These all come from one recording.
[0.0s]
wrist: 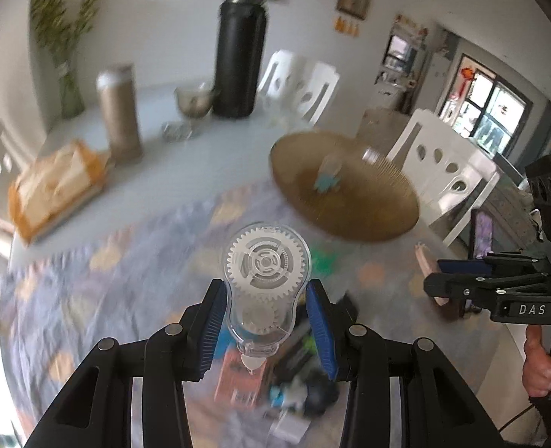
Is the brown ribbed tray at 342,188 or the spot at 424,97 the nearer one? the brown ribbed tray at 342,188
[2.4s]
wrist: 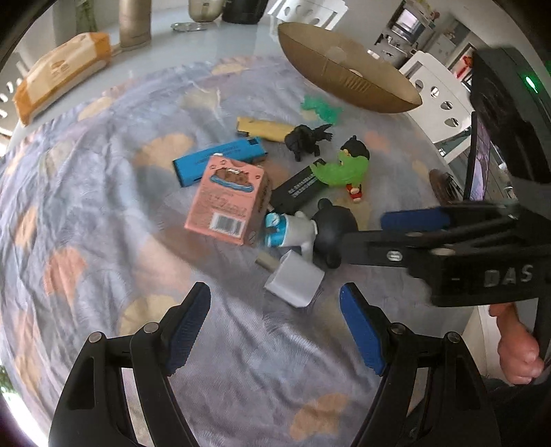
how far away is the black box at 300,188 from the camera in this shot 170 millimeters
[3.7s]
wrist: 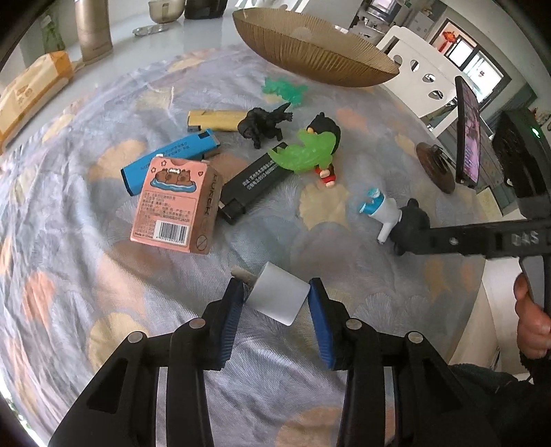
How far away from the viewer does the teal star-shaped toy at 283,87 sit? 195 millimeters
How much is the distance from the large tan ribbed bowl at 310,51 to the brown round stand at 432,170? 221 millimeters
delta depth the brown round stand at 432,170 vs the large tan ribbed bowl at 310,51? 69 millimeters
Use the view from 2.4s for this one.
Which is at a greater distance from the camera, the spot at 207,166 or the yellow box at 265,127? the yellow box at 265,127
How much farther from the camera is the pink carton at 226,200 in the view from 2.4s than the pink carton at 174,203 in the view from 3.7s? 23 millimeters
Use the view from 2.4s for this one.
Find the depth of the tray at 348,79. 190 millimeters
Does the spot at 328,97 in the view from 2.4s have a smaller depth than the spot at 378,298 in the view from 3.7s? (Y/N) N
